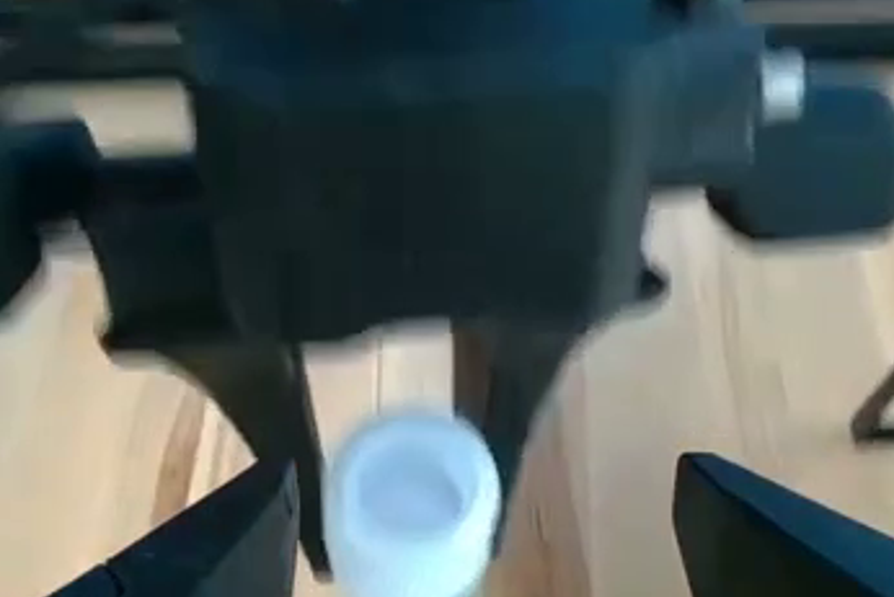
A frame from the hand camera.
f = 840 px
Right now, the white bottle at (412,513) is 5 cm from the gripper tips.
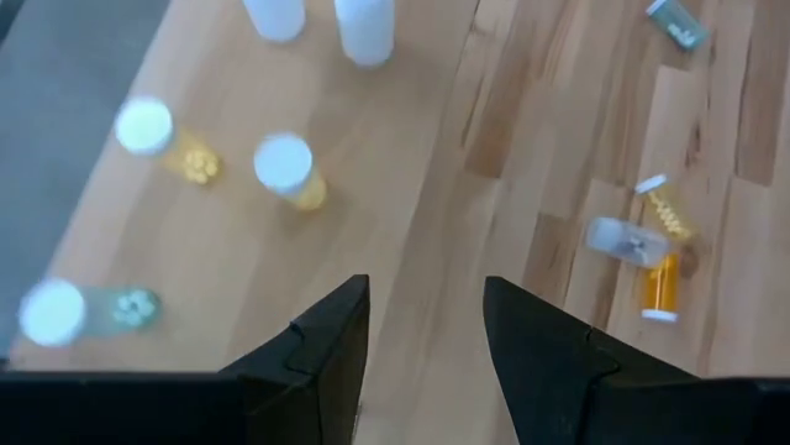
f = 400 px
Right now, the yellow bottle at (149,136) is 16 cm from the gripper tips.
